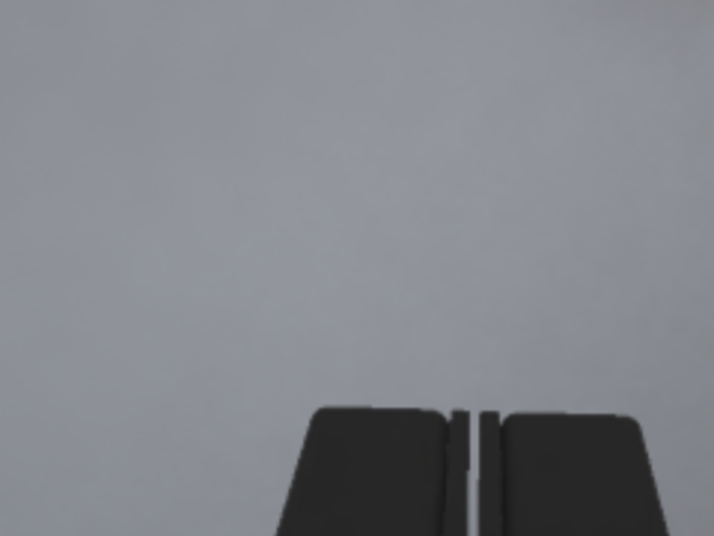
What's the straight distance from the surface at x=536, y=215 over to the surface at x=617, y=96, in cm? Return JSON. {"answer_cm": 2.1}
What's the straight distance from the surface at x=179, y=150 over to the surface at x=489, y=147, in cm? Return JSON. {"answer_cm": 4.3}
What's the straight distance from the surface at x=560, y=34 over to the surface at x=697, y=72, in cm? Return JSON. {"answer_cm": 2.5}
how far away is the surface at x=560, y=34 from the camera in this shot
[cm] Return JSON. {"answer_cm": 12.8}
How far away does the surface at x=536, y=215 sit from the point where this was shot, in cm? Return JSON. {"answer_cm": 14.2}
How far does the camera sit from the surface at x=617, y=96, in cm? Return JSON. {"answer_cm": 13.6}
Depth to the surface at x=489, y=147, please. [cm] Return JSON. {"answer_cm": 13.4}
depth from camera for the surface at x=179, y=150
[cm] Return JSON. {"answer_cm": 12.2}
